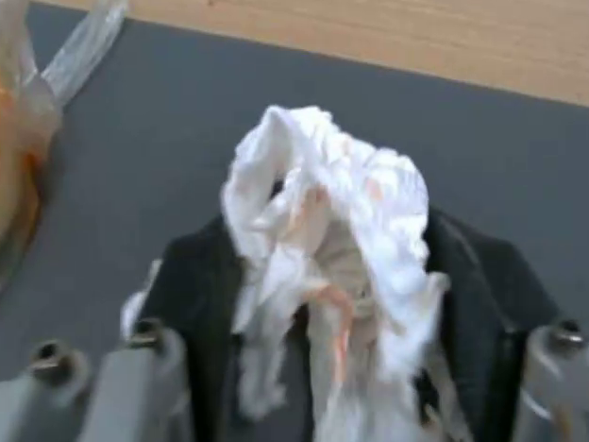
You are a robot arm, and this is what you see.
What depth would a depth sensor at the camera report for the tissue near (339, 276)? 0.113 m
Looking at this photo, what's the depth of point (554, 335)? 0.079 m
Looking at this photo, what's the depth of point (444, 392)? 0.104 m
